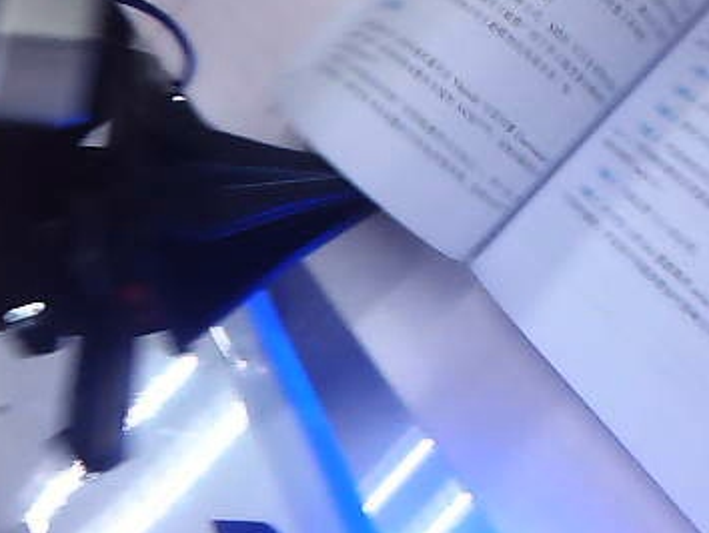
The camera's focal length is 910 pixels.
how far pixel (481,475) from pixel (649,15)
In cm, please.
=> Around 15.8 cm.
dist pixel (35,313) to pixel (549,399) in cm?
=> roughly 15.8 cm
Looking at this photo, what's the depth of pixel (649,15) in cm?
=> Somewhere near 27.9 cm.
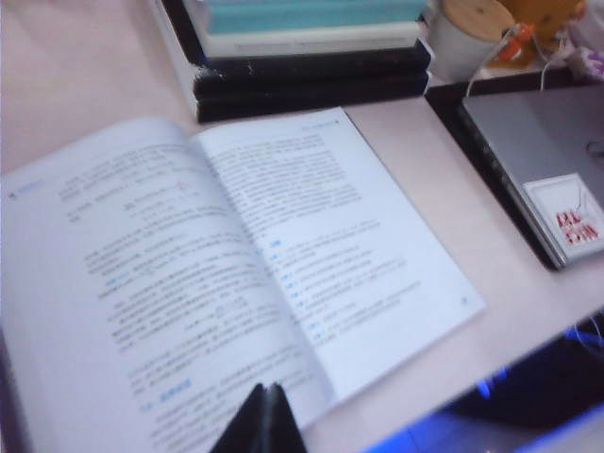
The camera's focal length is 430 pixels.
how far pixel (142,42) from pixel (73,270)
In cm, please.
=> Around 28.8 cm.
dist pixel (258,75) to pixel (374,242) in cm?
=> roughly 19.9 cm
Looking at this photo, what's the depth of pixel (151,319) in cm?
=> Somewhere near 27.4 cm.
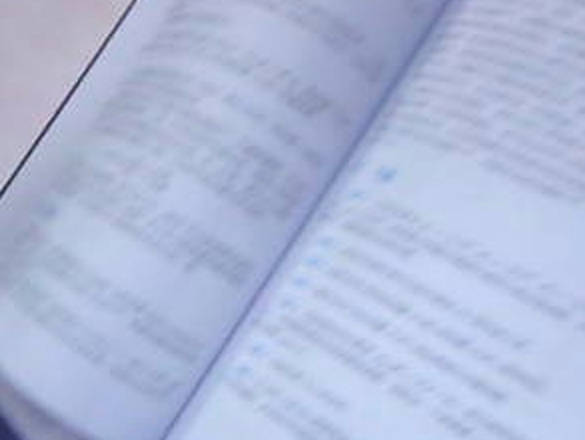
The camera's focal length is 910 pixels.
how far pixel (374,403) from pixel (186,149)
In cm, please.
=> Around 11.0 cm.
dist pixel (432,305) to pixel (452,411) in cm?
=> roughly 3.4 cm
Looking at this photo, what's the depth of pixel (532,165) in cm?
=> Somewhere near 28.7 cm.
